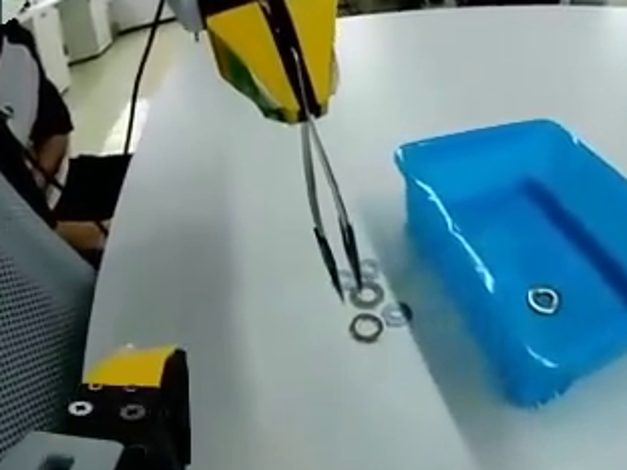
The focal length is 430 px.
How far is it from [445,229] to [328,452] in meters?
0.12

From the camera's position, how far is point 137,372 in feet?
0.34

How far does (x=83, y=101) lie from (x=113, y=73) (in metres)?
0.49

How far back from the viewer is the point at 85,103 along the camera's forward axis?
2626 millimetres

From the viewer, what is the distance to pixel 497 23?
1.997 feet

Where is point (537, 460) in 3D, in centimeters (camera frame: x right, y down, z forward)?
(8.9, 10.6, 15.1)

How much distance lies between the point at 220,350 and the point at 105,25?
4.43m

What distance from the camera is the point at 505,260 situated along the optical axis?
23.8 centimetres

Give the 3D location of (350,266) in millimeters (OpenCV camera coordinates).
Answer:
(22, 19, 257)

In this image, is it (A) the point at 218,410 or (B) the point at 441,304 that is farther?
(B) the point at 441,304

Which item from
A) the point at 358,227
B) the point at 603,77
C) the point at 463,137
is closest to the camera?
the point at 463,137

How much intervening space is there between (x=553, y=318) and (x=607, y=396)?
5.5cm

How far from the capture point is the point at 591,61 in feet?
1.51

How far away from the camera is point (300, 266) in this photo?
10.50 inches

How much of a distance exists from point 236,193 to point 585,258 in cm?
25.7

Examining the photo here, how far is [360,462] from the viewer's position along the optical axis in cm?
17.1

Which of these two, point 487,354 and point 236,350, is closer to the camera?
point 487,354

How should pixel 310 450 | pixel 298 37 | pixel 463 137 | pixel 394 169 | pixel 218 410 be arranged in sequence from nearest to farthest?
1. pixel 298 37
2. pixel 310 450
3. pixel 218 410
4. pixel 463 137
5. pixel 394 169

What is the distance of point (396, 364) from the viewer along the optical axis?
0.20 metres

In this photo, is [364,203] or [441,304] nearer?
[441,304]

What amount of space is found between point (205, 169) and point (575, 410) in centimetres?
32.7

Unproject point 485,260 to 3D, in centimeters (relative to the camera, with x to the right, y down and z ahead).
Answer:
(10.2, 1.7, 24.1)

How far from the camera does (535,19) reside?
2.055 ft
